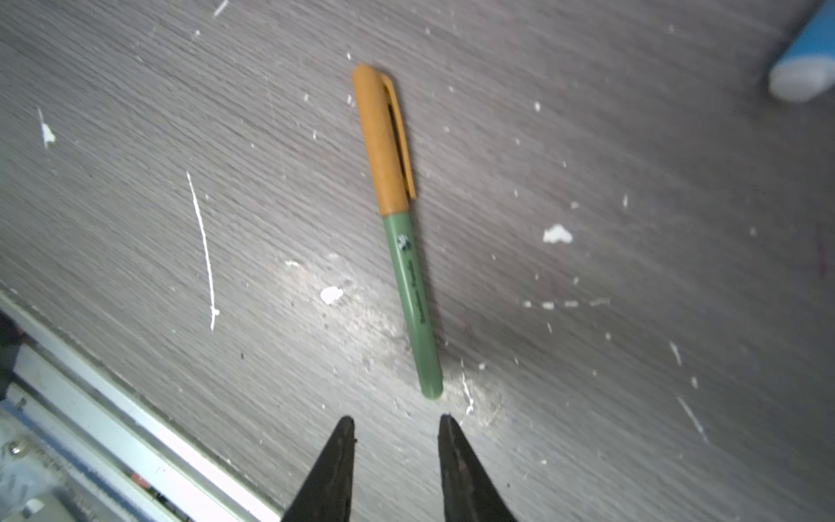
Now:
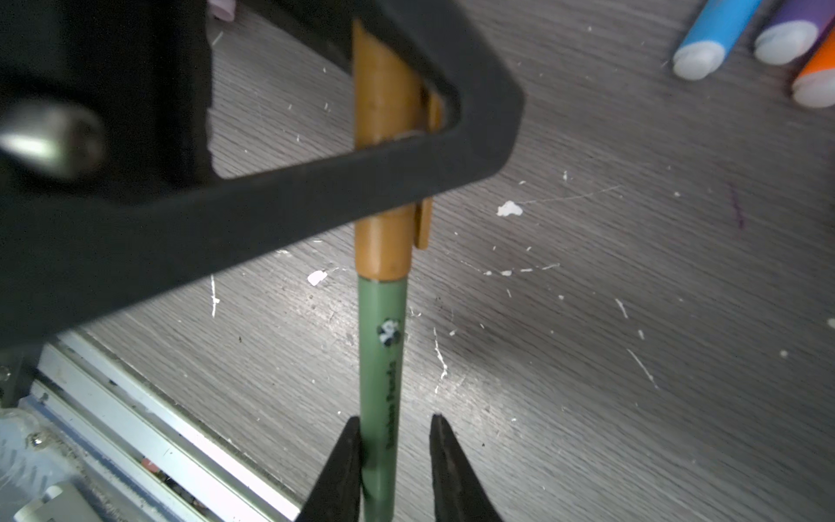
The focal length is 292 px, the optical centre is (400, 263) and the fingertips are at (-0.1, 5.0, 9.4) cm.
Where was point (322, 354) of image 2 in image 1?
[334, 378]
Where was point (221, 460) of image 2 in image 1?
[218, 481]
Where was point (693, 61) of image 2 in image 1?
[797, 79]
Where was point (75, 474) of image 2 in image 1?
[58, 486]
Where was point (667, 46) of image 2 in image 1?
[763, 58]
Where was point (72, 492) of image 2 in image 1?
[55, 505]
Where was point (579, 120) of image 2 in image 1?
[648, 138]
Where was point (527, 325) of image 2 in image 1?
[567, 363]
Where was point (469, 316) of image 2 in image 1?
[502, 349]
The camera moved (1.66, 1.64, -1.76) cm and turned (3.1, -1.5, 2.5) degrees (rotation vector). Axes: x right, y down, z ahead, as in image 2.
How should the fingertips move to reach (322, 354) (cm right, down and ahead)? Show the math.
Match in image 1: (334, 378)
Lens distortion: small
With the camera's turn undone = (334, 378) rotated by (-3.1, 1.5, -2.5) degrees = (346, 399)
Shift in y = 399 − 354 = 45 px
Pixels from centre = 399 − 263 = 136 px
Depth = (focal length × move down − pixels from centre × move ahead) / shift = (292 × 1.64 − 136 × (-1.76)) / 45 = (478.88 − (-239.36)) / 45 = 718.24 / 45 = 16.0 cm
Right of the camera ≈ -4.3 cm
Down from the camera ≈ 4.7 cm
From the fingertips = (right, down, depth) − fingertips = (-4.3, 4.7, 16.0) − (-0.1, 5.0, 9.4) = (-4.2, -0.3, 6.6) cm
Would the fingertips close on that exact spot? no
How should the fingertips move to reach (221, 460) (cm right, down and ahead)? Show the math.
Match in image 1: (218, 481)
Lens distortion: small
With the camera's turn undone = (218, 481) rotated by (-3.1, 1.5, -2.5) degrees = (231, 511)
Shift in y = 511 − 460 = 51 px
Pixels from centre = 511 − 263 = 248 px
Depth = (focal length × move down − pixels from centre × move ahead) / shift = (292 × 1.64 − 248 × (-1.76)) / 51 = (478.88 − (-436.48)) / 51 = 915.36 / 51 = 17.9 cm
Right of the camera ≈ -10.9 cm
Down from the camera ≈ 11.3 cm
From the fingertips = (right, down, depth) − fingertips = (-10.9, 11.3, 17.9) − (-0.1, 5.0, 9.4) = (-10.8, 6.3, 8.5) cm
Would the fingertips close on that exact spot? no
